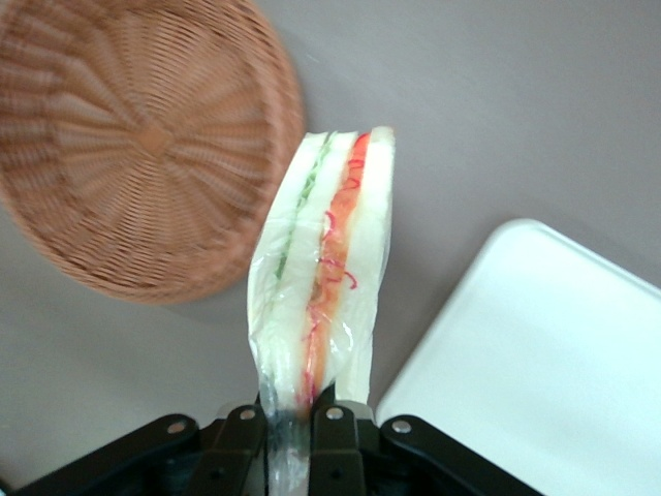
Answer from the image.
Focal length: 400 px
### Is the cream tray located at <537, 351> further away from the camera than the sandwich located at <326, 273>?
Yes

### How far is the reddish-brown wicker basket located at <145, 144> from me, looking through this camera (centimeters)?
It's about 37.7cm away.

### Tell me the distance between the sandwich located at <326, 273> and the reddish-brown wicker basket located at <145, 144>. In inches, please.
Estimated: 12.2in.

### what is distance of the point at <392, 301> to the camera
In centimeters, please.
39.7cm.

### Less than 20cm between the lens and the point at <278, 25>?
No

